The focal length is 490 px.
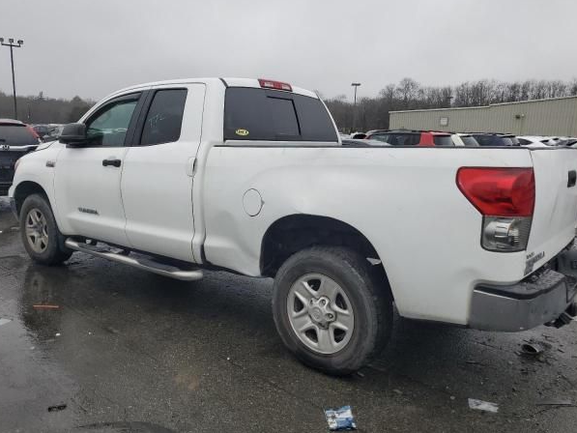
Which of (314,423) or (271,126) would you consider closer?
(314,423)

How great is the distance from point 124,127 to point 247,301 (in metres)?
2.04

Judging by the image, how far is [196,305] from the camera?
4616 millimetres

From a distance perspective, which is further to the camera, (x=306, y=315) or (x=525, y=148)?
(x=306, y=315)

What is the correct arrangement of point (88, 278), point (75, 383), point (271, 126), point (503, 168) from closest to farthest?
point (503, 168), point (75, 383), point (271, 126), point (88, 278)

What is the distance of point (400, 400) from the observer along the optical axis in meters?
2.97

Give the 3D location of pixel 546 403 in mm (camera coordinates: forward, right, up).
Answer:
(2940, 1579, -1145)

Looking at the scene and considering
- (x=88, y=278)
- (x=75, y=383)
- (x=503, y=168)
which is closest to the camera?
(x=503, y=168)

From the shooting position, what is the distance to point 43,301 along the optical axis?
467 centimetres

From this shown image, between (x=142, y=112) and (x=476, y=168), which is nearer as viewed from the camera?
(x=476, y=168)

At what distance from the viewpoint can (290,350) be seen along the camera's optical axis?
134 inches

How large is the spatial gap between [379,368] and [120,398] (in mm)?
1711

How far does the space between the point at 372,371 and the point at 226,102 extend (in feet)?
7.79

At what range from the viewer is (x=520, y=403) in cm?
295

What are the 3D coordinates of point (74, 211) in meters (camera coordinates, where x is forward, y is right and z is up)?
(5.03, -2.20, 0.05)

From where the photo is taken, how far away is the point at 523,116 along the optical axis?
40870 millimetres

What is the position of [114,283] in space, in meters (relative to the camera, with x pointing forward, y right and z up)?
(5.27, -1.88, -0.73)

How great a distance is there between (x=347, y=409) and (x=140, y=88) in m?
3.43

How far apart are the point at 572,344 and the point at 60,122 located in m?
72.6

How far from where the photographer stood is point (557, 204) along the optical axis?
2.88 m

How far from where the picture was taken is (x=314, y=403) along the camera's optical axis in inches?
115

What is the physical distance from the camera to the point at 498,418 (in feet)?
9.16

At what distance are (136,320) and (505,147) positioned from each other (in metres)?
3.23
